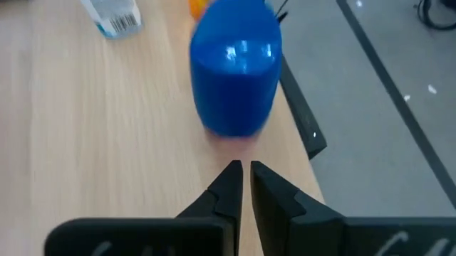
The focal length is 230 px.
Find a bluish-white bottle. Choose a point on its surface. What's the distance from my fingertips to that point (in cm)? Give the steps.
Where the fingertips would meet: pixel (249, 169), depth ≈ 10.9 cm
Bluish-white bottle: pixel (115, 13), depth ≈ 17.6 cm
Ahead = object depth - fingertip depth = 17.6 - 10.9 = 6.7 cm
Right of the fingertips ≈ -9.6 cm
Down from the fingertips ≈ -10.8 cm
Total distance = √(ahead² + right² + down²) = √(6.7² + (-9.6)² + (-10.8)²) = 15.9 cm
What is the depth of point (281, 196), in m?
0.070
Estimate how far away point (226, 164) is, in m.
0.171
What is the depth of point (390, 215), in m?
1.056
